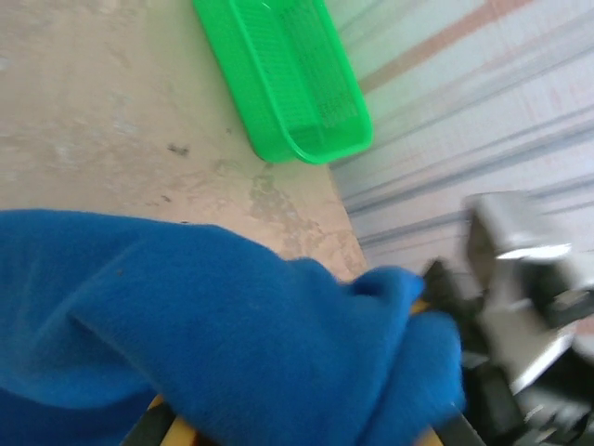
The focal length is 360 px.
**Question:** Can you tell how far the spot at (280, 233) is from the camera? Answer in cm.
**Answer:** Roughly 57.6 centimeters

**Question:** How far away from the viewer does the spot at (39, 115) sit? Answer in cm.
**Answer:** Roughly 36.9 centimeters

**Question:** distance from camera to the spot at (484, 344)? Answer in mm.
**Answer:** Roughly 179 millimeters

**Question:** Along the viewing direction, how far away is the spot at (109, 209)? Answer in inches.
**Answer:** Roughly 15.5 inches

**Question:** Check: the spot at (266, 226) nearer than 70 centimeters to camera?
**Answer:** Yep

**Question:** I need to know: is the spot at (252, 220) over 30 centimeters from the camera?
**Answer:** Yep

